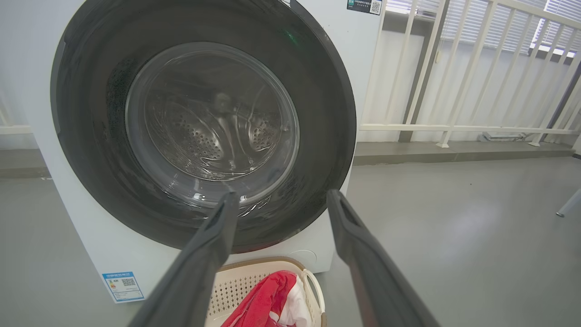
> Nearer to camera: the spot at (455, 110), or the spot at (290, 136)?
The spot at (290, 136).
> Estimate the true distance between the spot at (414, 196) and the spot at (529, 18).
1.69 metres.
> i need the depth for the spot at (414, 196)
1.14 metres.
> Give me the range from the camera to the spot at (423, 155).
1.58 metres.
